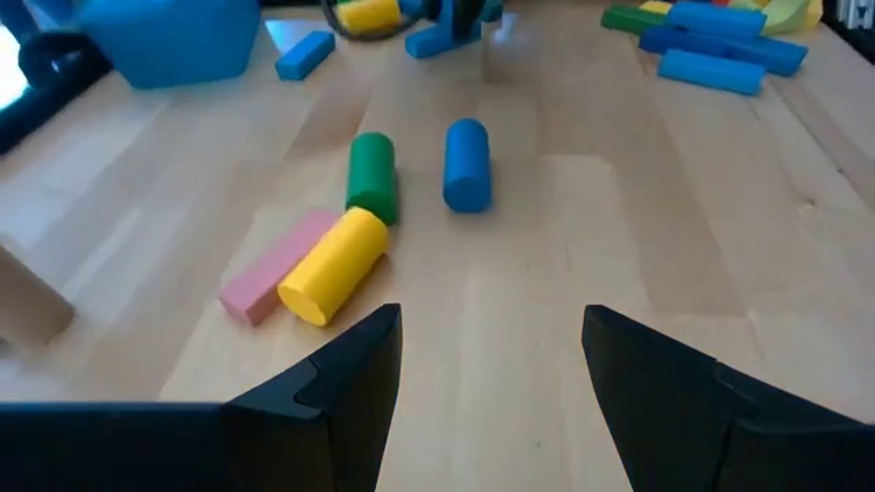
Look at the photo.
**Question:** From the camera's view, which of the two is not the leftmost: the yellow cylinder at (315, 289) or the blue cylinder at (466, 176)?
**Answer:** the blue cylinder

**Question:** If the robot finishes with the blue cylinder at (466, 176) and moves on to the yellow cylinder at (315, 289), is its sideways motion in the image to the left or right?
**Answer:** left

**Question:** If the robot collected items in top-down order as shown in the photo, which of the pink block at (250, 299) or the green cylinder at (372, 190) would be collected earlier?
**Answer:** the green cylinder

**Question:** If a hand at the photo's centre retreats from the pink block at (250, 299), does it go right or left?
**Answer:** right

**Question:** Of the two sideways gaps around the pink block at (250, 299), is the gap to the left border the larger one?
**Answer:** no

